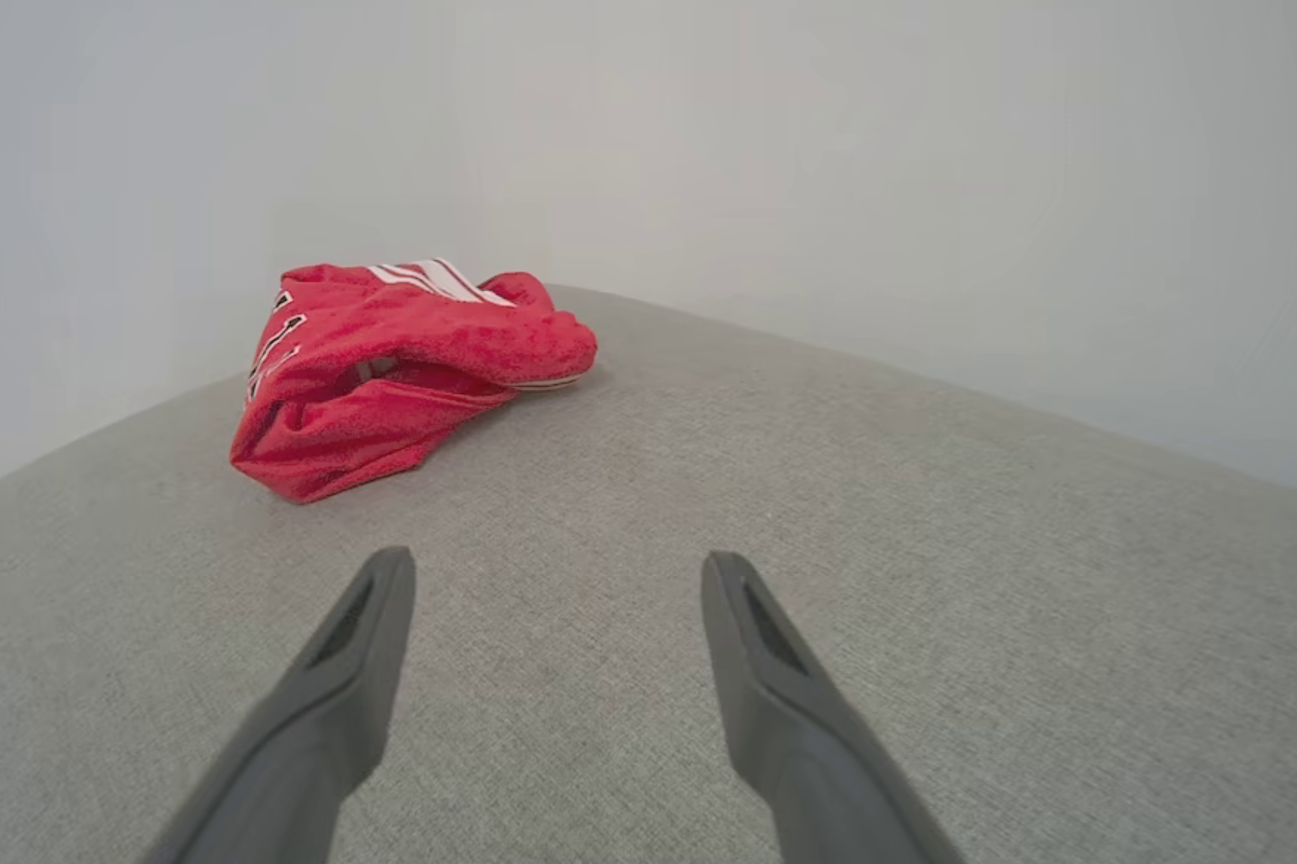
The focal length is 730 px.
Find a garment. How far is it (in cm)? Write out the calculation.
Pixel: (404, 347)
Endpoints: (246, 404), (551, 302)
Apparent size = sqrt((551 - 246)^2 + (404 - 302)^2) = 322 px
True size: about 16.9 cm
Distance from the camera = focal length * true size / apparent size = 730 * 16.9 / 322 = 38.3 cm
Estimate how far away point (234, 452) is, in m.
0.34
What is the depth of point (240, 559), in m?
0.32
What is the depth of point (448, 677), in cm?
24.7
